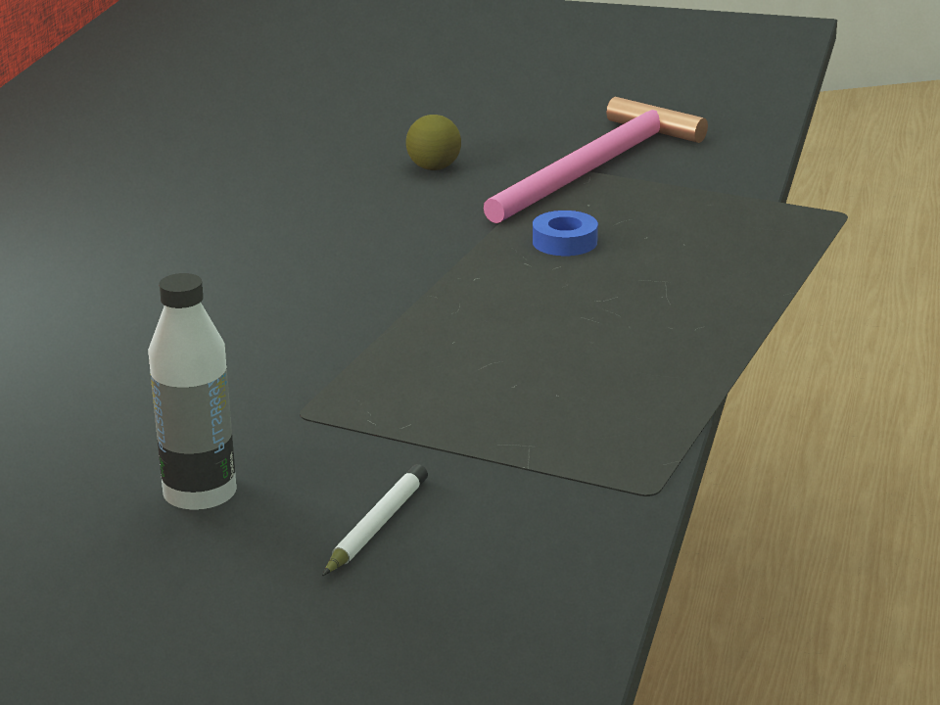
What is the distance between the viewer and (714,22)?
239.5 centimetres

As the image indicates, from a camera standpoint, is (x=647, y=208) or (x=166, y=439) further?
(x=647, y=208)

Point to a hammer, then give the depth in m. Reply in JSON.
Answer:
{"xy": [597, 153], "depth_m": 1.967}

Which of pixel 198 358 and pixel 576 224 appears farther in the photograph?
pixel 576 224

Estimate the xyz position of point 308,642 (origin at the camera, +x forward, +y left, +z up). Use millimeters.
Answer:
(1280, 106, -192)

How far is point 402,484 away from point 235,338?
0.30 m

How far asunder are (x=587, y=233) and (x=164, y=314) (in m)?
0.54

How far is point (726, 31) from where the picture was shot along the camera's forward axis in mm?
2362

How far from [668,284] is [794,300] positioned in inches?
65.83

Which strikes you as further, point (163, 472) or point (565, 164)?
point (565, 164)

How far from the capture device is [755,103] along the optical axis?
2146 millimetres

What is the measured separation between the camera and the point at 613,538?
4.544 feet

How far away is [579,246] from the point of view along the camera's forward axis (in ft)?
5.90

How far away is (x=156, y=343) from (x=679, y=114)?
2.745 feet

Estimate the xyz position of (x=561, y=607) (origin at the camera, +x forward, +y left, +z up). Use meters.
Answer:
(1.311, -0.062, -0.173)

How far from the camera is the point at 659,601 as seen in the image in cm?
133.4

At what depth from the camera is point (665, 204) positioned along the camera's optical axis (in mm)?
1902

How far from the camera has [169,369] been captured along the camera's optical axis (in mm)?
1372
